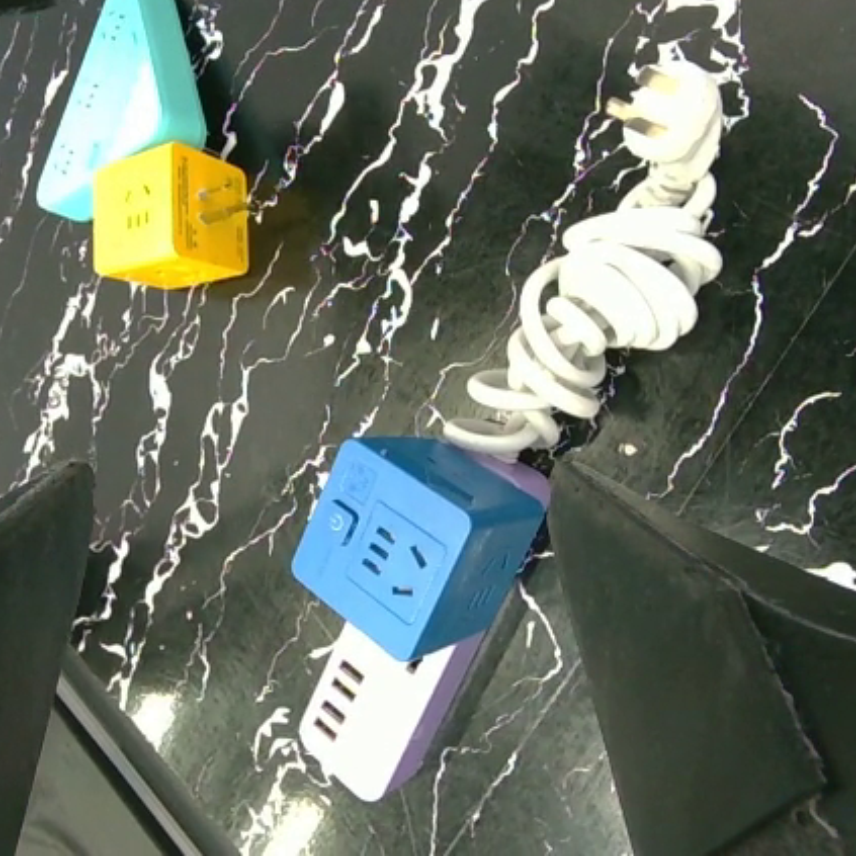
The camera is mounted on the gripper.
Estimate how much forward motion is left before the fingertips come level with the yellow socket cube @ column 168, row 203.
24 cm or so.
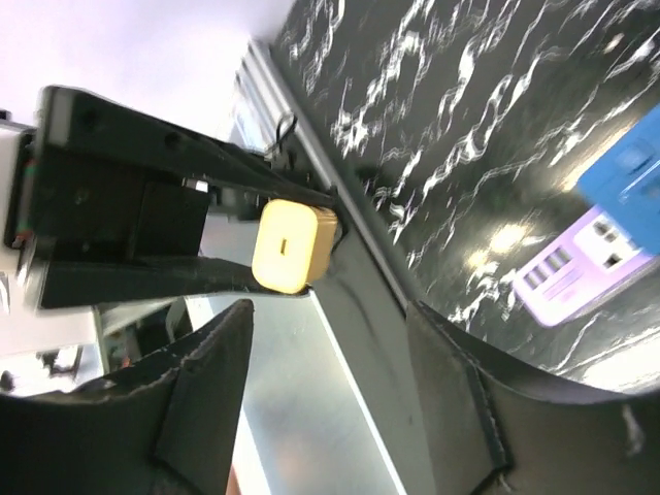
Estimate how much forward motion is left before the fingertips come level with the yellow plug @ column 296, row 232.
5 cm or so.
